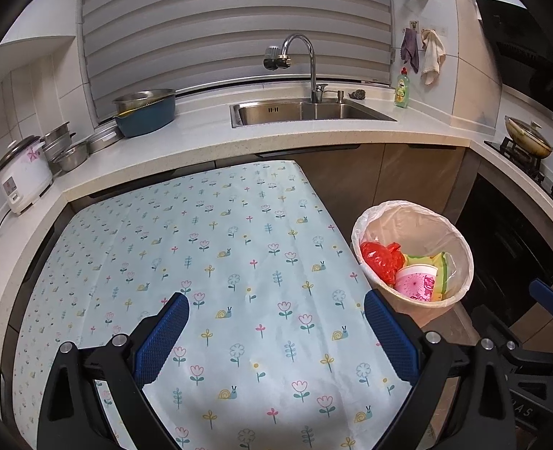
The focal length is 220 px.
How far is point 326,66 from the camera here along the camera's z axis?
92.9 cm

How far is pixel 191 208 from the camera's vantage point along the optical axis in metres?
0.419

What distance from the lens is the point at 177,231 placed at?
0.368m

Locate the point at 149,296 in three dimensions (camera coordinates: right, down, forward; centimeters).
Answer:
(-17.8, 10.0, 26.6)

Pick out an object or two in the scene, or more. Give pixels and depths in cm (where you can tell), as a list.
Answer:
- blue basin (148, 112): 64.3 cm
- sink (310, 110): 92.6 cm
- soap bottle (402, 88): 83.2 cm
- rice cooker (21, 173)

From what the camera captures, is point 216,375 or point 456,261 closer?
point 216,375

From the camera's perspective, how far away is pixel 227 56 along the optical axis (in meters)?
0.812

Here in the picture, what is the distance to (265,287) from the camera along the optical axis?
27.3 centimetres

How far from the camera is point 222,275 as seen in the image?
0.956 feet

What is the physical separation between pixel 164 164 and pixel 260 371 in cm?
50.0

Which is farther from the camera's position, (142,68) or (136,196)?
(142,68)

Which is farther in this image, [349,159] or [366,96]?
[366,96]

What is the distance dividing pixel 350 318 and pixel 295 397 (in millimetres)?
109

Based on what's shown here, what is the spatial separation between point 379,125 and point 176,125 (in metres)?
0.713

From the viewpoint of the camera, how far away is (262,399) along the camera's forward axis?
169 mm

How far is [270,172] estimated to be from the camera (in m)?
0.501

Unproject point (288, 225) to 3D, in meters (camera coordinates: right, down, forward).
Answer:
(0.019, 0.001, 0.359)

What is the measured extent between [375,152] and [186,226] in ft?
1.876
